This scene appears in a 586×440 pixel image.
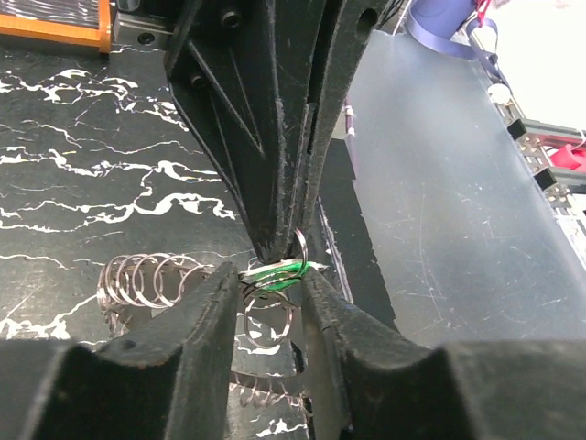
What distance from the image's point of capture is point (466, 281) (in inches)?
19.66

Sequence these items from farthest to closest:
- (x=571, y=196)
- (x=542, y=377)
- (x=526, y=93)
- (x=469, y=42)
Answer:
(x=526, y=93) → (x=469, y=42) → (x=571, y=196) → (x=542, y=377)

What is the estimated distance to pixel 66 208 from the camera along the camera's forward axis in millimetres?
340

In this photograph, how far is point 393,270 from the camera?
458 millimetres

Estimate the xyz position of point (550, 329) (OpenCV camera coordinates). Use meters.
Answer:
(0.332, 0.142, 0.521)

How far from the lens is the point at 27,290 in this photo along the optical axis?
0.972 feet

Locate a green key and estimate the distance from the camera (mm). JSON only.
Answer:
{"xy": [282, 271], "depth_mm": 138}

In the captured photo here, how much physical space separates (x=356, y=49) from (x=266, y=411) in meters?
0.297

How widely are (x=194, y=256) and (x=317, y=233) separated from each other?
142 millimetres

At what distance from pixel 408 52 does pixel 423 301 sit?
49.0cm

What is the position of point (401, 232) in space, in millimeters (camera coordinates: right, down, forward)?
(133, 15, 495)

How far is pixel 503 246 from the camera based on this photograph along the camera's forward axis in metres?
0.565

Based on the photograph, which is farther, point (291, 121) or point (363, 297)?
point (363, 297)

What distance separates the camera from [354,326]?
0.285 ft

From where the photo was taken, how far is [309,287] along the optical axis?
11.6 cm

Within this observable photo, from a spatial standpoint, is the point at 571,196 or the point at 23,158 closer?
the point at 23,158

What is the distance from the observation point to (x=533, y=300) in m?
0.535

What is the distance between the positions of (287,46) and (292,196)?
1.76 inches
